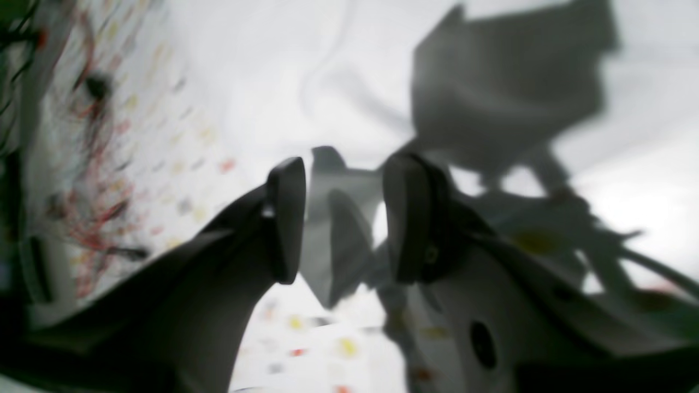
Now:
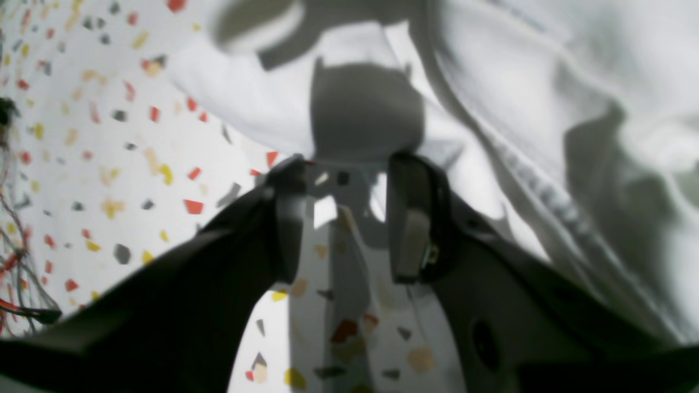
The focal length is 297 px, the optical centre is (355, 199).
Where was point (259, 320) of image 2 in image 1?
hidden
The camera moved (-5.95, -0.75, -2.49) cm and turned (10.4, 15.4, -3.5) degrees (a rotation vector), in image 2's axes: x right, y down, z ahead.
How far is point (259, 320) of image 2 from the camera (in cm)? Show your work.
Match in image 1: hidden, so can't triangulate
Estimated depth ≈ 15.8 cm
